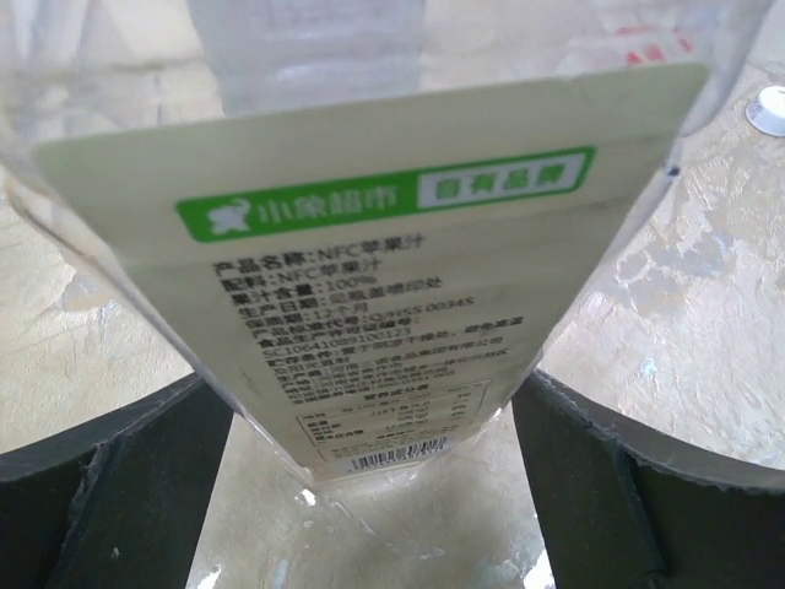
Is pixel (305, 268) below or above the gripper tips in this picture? above
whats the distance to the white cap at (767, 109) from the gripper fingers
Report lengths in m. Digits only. 0.283
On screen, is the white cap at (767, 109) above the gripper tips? yes
